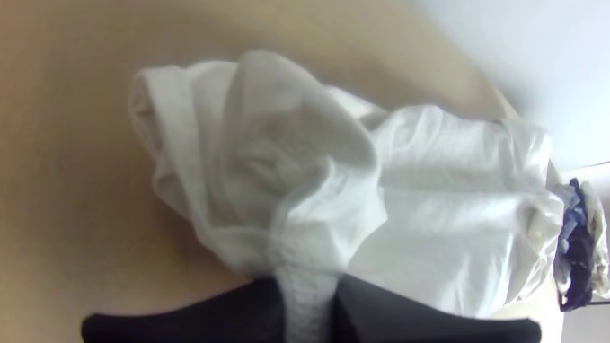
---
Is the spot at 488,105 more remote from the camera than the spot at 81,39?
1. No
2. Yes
2
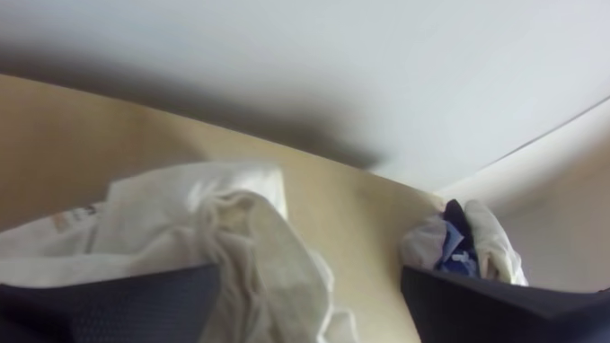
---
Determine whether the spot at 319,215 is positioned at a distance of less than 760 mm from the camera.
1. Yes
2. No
1
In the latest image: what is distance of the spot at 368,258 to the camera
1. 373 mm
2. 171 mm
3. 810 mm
1
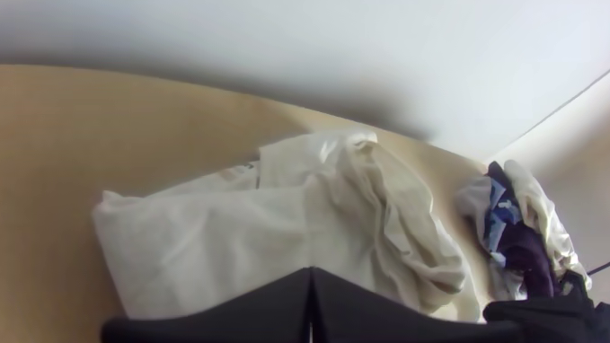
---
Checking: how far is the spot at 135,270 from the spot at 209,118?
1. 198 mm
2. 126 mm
1
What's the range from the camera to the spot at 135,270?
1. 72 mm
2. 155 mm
2
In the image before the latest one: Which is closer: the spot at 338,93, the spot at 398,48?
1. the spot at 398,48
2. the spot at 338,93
1
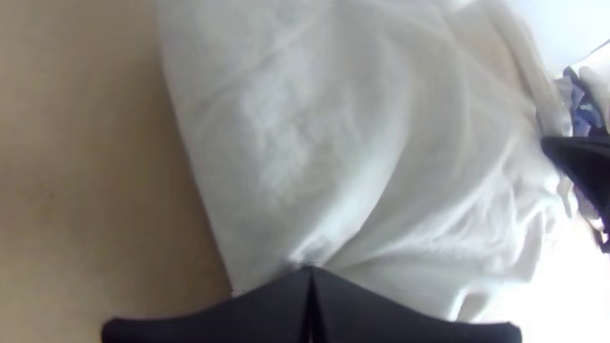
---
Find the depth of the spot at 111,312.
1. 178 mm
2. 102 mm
2
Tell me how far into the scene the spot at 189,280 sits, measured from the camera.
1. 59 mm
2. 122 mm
2
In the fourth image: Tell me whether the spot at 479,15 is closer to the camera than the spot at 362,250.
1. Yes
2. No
2
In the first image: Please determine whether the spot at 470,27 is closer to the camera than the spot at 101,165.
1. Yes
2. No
2
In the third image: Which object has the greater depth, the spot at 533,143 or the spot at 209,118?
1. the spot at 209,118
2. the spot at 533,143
2
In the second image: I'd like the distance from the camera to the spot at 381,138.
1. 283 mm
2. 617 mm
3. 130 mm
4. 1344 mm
2
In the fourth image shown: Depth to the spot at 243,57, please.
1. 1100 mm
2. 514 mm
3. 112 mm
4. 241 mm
3
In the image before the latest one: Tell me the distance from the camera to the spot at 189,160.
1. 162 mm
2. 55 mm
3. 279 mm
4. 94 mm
3
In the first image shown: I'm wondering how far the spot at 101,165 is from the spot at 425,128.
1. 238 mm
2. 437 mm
1
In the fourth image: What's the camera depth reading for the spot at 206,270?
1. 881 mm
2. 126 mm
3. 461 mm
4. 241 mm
2
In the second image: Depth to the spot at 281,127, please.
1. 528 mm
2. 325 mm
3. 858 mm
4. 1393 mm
1
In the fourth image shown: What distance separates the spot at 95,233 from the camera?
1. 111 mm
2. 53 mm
1
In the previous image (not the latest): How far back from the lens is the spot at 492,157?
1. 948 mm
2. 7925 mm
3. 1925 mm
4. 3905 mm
1
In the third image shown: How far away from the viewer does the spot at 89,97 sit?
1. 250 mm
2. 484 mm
1
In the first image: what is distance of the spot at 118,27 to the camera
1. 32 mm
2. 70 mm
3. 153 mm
3
